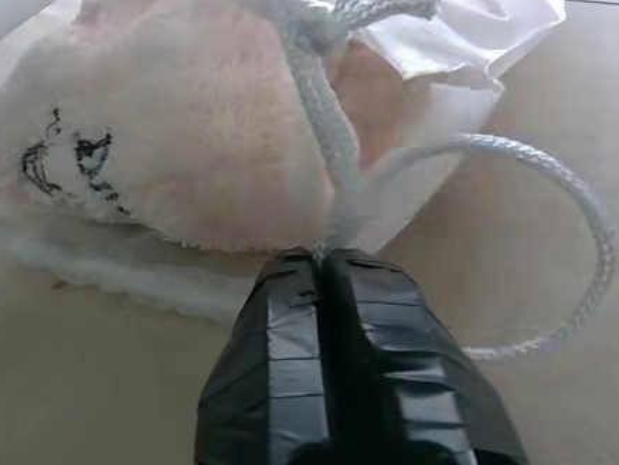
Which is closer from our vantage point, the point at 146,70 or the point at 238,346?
the point at 238,346

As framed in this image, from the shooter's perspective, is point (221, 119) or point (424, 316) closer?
point (424, 316)

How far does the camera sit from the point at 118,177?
126 millimetres

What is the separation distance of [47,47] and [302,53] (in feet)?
0.245

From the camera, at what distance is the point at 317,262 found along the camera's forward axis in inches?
3.66

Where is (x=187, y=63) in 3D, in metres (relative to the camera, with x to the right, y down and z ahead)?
(-0.025, -0.035, 0.113)

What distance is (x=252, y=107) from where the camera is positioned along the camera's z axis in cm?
11.1

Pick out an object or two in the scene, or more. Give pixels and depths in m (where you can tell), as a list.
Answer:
- towel (174,124): 0.117 m
- white cord (604,247)

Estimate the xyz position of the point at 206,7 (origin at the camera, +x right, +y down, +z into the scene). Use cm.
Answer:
(-2.1, -4.6, 11.1)

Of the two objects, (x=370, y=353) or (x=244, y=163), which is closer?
(x=370, y=353)

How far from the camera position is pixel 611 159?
163 millimetres

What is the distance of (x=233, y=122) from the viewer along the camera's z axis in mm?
113

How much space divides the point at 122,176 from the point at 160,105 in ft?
0.067

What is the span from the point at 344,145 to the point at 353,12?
24 millimetres

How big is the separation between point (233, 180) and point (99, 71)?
0.040 metres

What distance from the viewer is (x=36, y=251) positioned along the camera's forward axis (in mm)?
143

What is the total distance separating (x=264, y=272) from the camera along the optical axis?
0.294ft

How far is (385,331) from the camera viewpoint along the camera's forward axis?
2.64 inches
